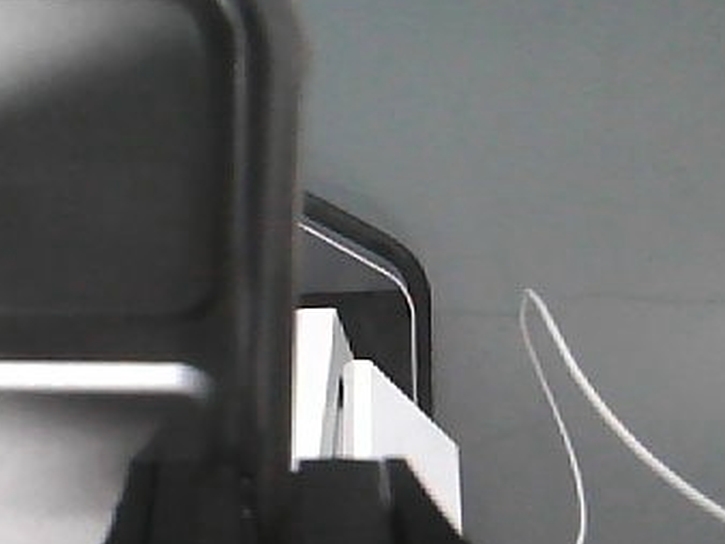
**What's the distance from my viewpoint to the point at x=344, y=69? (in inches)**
Looks like 40.6 inches.

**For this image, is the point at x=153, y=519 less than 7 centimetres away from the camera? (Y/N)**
N

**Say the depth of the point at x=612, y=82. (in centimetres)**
The depth is 94.2 centimetres.

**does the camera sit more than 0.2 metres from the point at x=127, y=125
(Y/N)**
N

